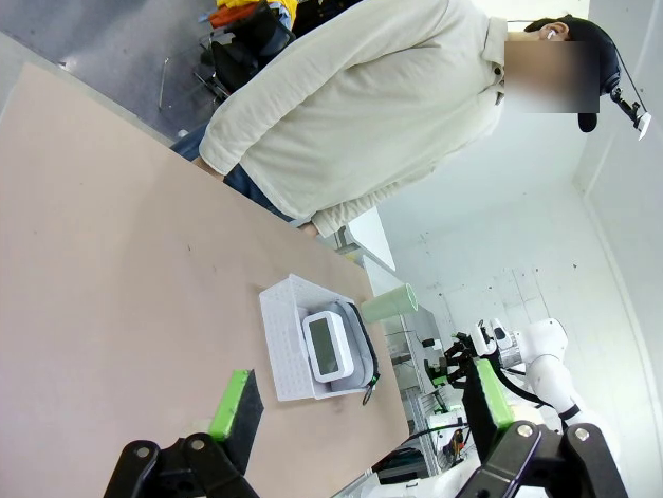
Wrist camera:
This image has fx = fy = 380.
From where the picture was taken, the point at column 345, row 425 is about 76.2 cm away.
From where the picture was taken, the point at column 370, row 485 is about 98.5 cm away.
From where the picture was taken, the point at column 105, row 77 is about 163.1 cm away.
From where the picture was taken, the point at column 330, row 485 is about 61.3 cm away.
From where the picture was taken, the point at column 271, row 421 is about 55.2 cm away.
